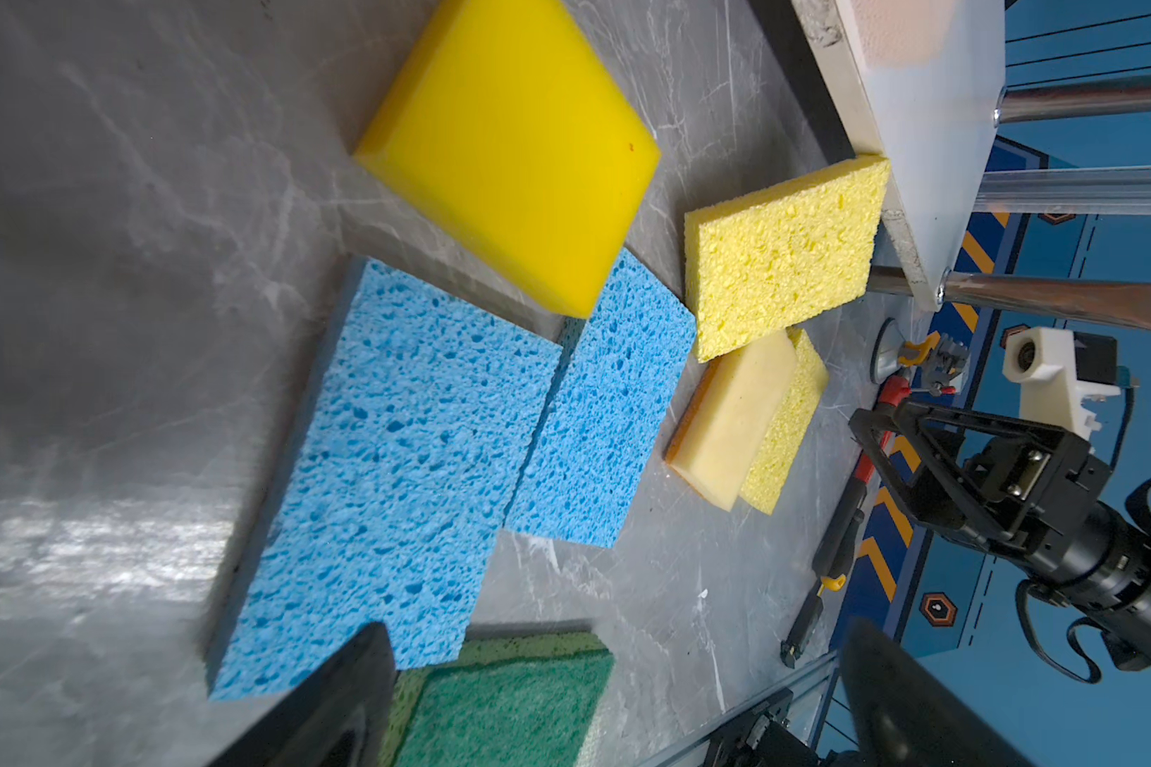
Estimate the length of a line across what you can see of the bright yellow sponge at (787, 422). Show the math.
Real size ~ 12.6 cm
Opposite edges: (761, 510), (811, 344)
Size in the image = sqrt((811 - 761)**2 + (510 - 344)**2) = 173 px
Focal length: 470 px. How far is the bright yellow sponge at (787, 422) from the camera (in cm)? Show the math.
Depth = focal length * real size / size in the image = 470 * 12.6 / 173 = 34.2 cm
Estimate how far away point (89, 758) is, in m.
0.124
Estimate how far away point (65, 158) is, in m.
0.099
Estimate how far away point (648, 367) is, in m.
0.230
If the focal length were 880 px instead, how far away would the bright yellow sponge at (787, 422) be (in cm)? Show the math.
Depth = focal length * real size / size in the image = 880 * 12.6 / 173 = 64.1 cm
